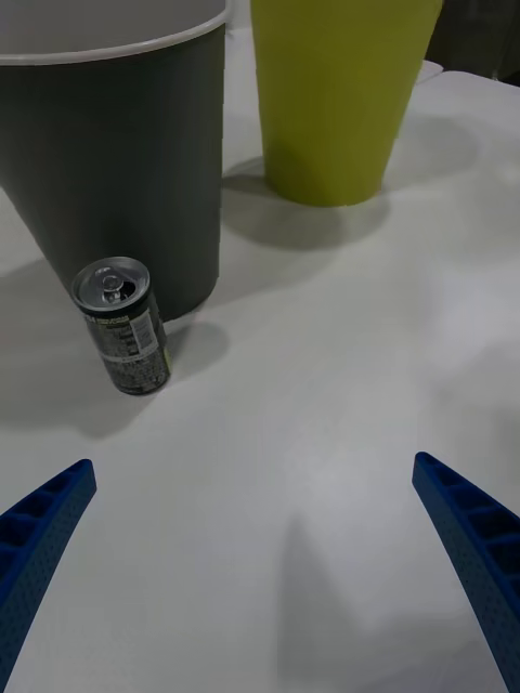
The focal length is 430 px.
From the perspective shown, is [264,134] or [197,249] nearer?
[197,249]

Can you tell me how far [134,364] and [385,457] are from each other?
20.1 centimetres

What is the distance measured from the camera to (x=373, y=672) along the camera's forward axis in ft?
0.784

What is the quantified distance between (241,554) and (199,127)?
0.941 feet

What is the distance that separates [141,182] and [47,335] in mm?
189

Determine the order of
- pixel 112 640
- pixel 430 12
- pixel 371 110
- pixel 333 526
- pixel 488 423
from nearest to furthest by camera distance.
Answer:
pixel 112 640 < pixel 333 526 < pixel 488 423 < pixel 430 12 < pixel 371 110

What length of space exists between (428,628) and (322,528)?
0.082m

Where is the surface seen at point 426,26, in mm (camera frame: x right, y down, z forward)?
(154, -296, 387)

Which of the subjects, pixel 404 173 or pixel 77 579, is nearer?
pixel 77 579

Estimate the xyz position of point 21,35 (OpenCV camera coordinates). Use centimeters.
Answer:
(-18.8, -24.8, 33.4)

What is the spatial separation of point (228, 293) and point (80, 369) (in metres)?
0.156

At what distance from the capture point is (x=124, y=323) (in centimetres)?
28.4

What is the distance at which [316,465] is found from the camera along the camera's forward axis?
1.037 feet

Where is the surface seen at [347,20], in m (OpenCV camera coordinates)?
(0.076, -0.284, 0.363)

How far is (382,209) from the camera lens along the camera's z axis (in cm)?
52.2

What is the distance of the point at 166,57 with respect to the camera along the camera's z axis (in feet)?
0.762

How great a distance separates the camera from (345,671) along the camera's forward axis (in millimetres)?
239

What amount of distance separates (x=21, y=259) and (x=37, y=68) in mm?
289

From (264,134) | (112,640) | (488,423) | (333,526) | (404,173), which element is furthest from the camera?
(404,173)

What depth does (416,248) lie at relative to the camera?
1.559 ft

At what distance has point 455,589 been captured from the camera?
26.4cm

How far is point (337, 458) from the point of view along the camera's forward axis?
319mm

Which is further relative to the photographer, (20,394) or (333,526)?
(20,394)
